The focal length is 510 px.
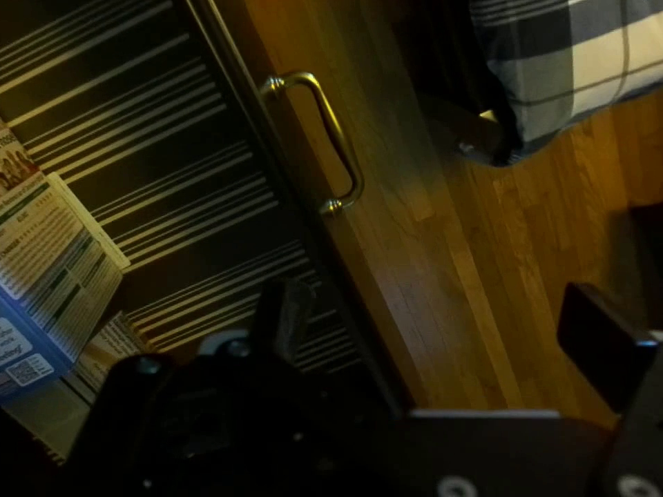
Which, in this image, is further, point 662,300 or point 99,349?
point 662,300

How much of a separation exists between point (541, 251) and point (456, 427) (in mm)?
1740

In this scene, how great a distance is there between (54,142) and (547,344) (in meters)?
1.845

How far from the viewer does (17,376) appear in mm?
334

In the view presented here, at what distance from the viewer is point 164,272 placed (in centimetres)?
46.0

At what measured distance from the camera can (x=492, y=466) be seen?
84mm

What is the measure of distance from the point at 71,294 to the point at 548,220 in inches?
61.31

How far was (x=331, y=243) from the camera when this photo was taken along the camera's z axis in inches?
12.18

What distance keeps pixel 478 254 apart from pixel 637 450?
5.443ft

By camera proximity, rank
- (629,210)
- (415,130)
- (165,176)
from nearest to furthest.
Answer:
1. (165,176)
2. (415,130)
3. (629,210)

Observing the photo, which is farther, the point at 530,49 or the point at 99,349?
the point at 530,49

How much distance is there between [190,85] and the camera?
393 mm

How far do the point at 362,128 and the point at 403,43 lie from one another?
0.813 ft

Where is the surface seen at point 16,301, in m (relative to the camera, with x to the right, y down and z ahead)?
(-0.199, 0.033, 0.319)

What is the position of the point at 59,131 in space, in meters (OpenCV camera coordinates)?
(-0.216, -0.093, 0.401)

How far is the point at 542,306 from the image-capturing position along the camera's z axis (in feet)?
5.900

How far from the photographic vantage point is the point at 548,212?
1632mm

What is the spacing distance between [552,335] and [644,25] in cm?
128.2

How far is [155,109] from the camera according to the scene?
39.9 centimetres

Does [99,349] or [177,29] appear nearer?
[177,29]

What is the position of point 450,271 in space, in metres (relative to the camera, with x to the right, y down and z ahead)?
(0.398, 0.077, 1.698)

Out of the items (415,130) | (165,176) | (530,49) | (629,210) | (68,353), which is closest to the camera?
(68,353)

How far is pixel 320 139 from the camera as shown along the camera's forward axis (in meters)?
1.462
